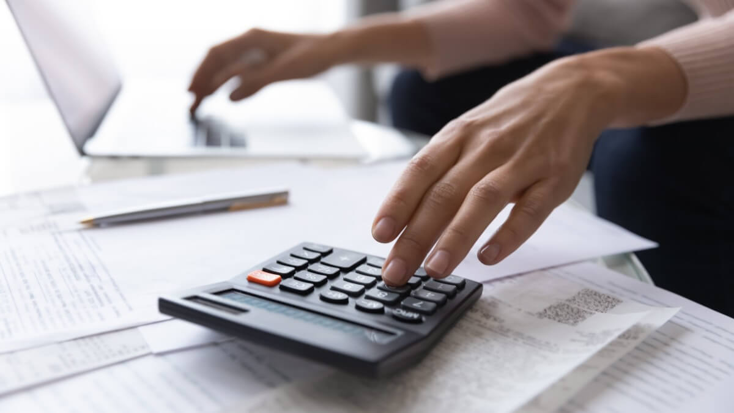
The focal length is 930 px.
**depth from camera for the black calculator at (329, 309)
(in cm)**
Roughly 39.3 centimetres

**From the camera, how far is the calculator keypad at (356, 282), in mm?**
Roughly 417 millimetres

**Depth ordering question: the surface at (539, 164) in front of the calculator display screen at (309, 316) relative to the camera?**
No

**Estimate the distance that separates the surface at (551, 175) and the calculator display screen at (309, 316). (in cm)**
Roughly 16.7 centimetres

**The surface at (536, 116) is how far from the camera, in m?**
Roughly 0.513 metres

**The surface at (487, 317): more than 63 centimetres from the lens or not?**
No

